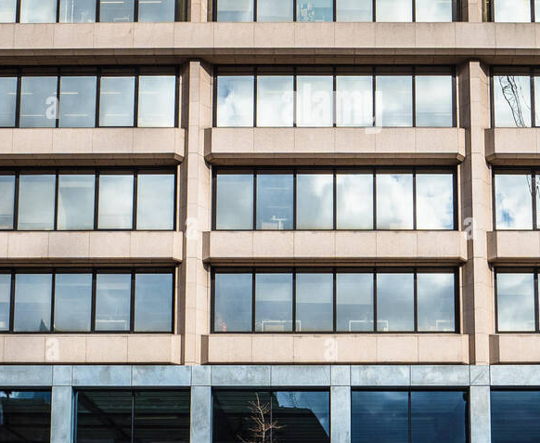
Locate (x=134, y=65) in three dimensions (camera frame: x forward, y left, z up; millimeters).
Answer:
(39624, 4693, 5390)

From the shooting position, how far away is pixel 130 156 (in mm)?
38404

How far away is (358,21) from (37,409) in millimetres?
16511

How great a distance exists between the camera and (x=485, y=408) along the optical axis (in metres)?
36.2

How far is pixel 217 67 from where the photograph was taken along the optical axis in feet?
129

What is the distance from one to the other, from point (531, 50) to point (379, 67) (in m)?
5.20

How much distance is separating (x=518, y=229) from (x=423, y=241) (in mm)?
3265

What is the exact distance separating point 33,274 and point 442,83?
15.3 metres

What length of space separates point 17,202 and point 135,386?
7681mm

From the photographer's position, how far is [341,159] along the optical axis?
3821cm

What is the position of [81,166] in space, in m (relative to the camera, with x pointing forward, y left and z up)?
(39.43, 6.43, 1.88)

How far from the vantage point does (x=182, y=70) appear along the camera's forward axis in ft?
129

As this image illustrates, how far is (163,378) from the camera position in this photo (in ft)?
121

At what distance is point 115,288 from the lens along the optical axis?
127ft

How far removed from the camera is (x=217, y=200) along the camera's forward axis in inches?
1535

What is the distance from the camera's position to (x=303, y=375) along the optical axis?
3654 cm

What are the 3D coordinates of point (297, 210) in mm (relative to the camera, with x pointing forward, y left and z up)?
(38522, -924, 378)

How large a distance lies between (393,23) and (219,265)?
32.8 ft
